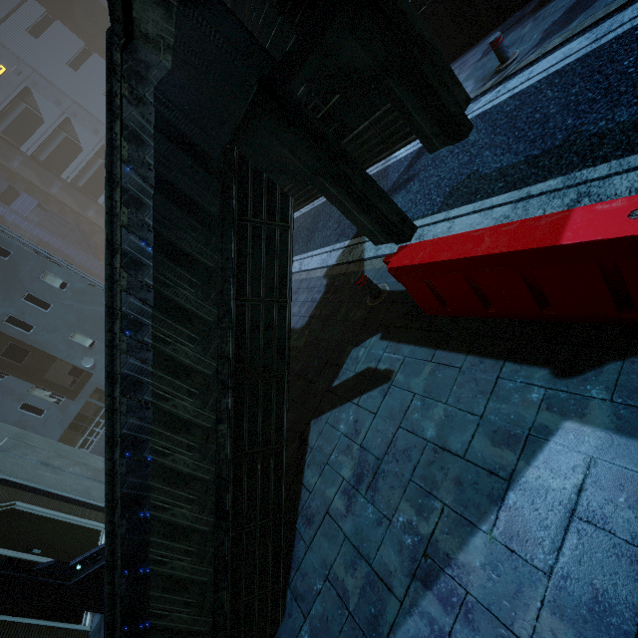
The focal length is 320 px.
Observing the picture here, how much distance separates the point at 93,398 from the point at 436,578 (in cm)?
2413

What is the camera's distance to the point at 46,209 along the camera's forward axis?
5100 cm

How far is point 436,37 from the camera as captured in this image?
9.35 metres

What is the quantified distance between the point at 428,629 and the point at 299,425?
300 centimetres

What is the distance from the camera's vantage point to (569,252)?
2.27m

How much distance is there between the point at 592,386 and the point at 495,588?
1618 mm

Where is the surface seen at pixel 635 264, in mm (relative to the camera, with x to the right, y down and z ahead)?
(2056, -353, 2072)

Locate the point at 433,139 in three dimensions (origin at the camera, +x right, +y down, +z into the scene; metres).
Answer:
(1.16, -1.84, 3.26)

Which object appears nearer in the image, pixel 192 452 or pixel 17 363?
pixel 192 452

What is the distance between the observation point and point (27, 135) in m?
51.3

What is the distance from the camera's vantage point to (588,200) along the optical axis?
3.43m

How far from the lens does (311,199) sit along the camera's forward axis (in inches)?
225

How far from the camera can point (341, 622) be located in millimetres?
2871

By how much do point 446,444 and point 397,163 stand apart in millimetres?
7624

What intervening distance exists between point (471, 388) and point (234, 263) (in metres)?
2.60

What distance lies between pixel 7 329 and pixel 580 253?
24833 mm

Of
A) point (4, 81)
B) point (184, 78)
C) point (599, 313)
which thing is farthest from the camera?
point (4, 81)

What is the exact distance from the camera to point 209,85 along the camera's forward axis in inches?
103

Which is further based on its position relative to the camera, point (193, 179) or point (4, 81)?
point (4, 81)

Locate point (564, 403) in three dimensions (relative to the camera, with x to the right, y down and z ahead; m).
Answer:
(1.93, 0.66, 2.51)

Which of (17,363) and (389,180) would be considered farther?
(17,363)

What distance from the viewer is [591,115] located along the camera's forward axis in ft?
13.4

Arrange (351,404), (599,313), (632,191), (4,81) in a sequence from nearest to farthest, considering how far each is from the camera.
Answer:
(599,313) → (632,191) → (351,404) → (4,81)
